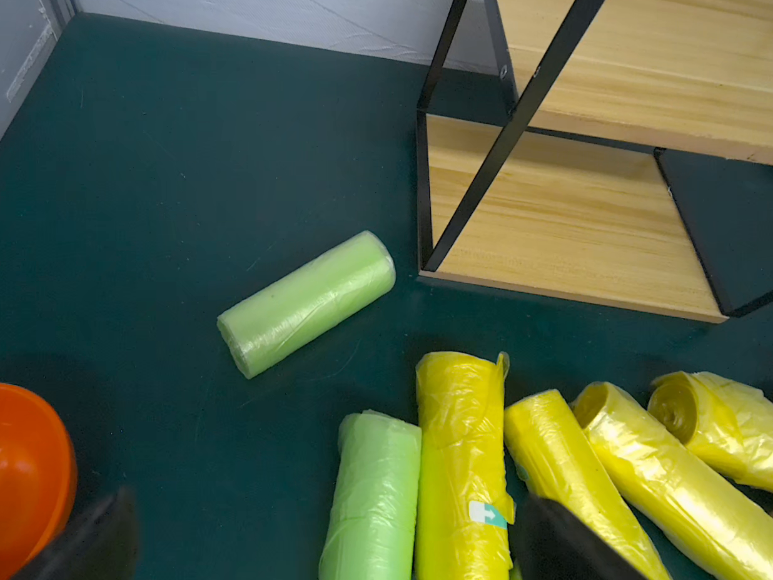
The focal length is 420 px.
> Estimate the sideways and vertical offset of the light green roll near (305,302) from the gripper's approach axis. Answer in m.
To center the light green roll near (305,302) on the tool axis, the gripper moves 0.019 m to the left and 0.060 m down.
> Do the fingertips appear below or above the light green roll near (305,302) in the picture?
In the picture, the fingertips are below the light green roll near (305,302).
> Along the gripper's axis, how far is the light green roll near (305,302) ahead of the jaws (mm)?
The light green roll near (305,302) is 204 mm ahead.
